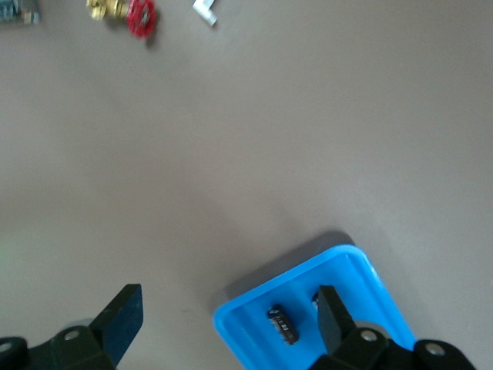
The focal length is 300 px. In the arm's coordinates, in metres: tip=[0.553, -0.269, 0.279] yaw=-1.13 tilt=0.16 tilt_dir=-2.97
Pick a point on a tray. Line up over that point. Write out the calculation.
Tray: pixel (255, 323)
Where the gripper would land: (249, 184)
Gap right in the picture: about 0.004 m
Gap up in the picture: about -0.244 m
Picture right, in the arm's axes = (cos(yaw), sin(yaw)) = (cos(-1.13), sin(-1.13)) = (0.427, -0.904)
Picture up, in the arm's axes = (-sin(yaw), cos(yaw)) = (0.904, 0.427)
Move = gap right * picture right + gap up * picture up = 0.004 * (0.427, -0.904) + (-0.244) * (0.904, 0.427) = (-0.219, -0.108) m
New position = tip + move = (0.553, -0.269) + (-0.219, -0.108) = (0.334, -0.377) m
Distance to move = sqrt((-0.219)^2 + (-0.108)^2) = 0.244 m
Lined up before moving (within 0.02 m)? 0.244 >= 0.02, so no
